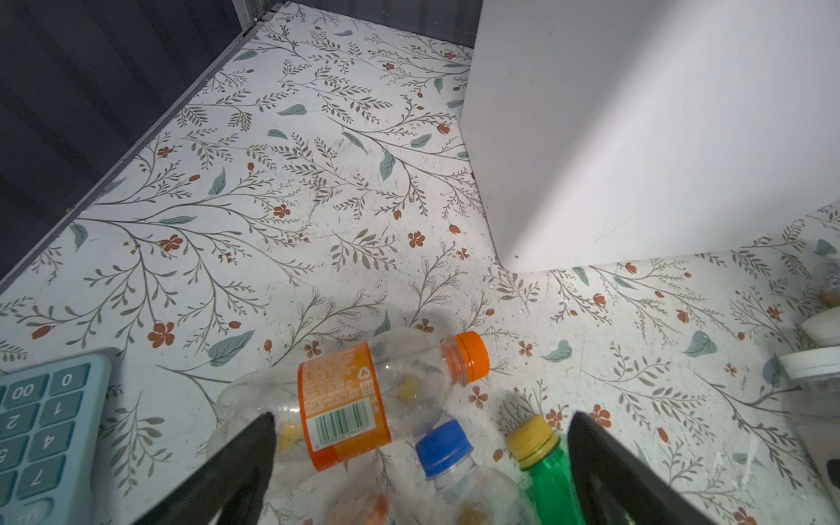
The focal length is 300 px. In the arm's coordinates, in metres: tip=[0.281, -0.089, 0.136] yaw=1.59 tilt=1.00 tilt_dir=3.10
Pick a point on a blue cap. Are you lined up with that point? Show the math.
Blue cap: at (444, 447)
Going straight down, the gripper lands at: (402, 440)
Offset right in the picture ~ 0.024 m
Offset up in the picture ~ -0.003 m
Picture right, in the arm's axes = (cos(yaw), sin(yaw)) = (cos(1.59), sin(1.59)) = (-0.019, 1.000)
Picture up, in the arm's axes = (-sin(yaw), cos(yaw)) = (-1.000, -0.019)
Move = offset right * picture right + offset up * picture up = 0.024 * (-0.019, 1.000) + (-0.003) * (-1.000, -0.019) = (0.003, 0.024) m
Target = tip + move = (0.281, -0.089) + (0.003, 0.024) = (0.284, -0.065) m
Distance to move = sqrt(0.003**2 + 0.024**2) = 0.024 m
Lined up (within 0.02 m)? 0.024 >= 0.02, so no
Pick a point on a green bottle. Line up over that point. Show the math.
Green bottle: at (535, 447)
Going straight down, the gripper lands at: (402, 440)
Offset right in the picture ~ 0.084 m
Offset up in the picture ~ -0.004 m
Picture right, in the arm's axes = (cos(yaw), sin(yaw)) = (cos(1.59), sin(1.59)) = (-0.019, 1.000)
Picture up, in the arm's axes = (-sin(yaw), cos(yaw)) = (-1.000, -0.019)
Move = offset right * picture right + offset up * picture up = 0.084 * (-0.019, 1.000) + (-0.004) * (-1.000, -0.019) = (0.002, 0.084) m
Target = tip + move = (0.281, -0.089) + (0.002, 0.084) = (0.283, -0.005) m
Distance to move = sqrt(0.002**2 + 0.084**2) = 0.084 m
Lined up before moving (within 0.02 m)? 0.084 >= 0.02, so no
